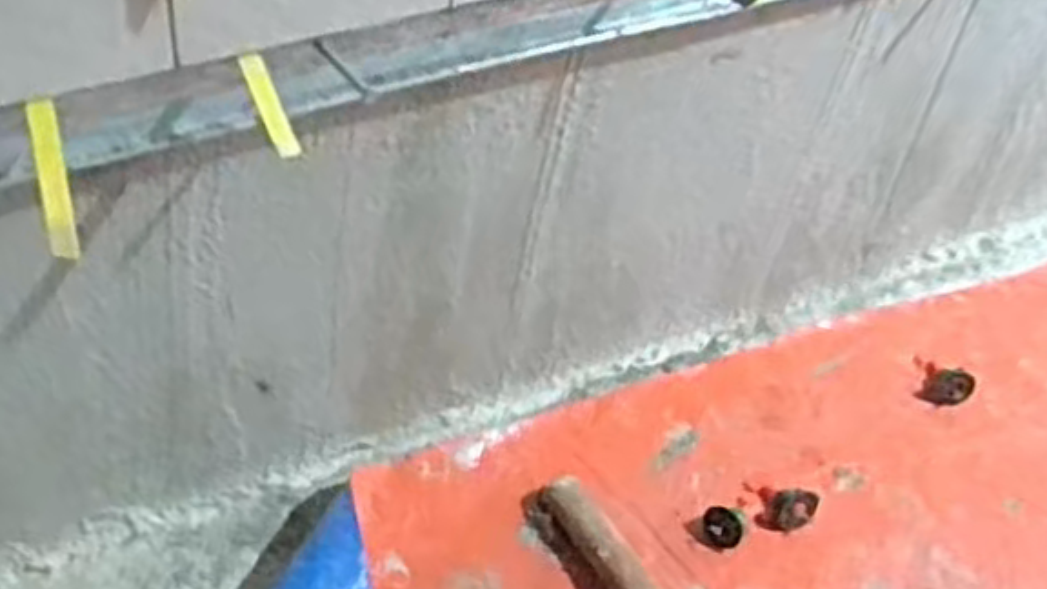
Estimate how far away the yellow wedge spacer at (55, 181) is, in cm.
56.6
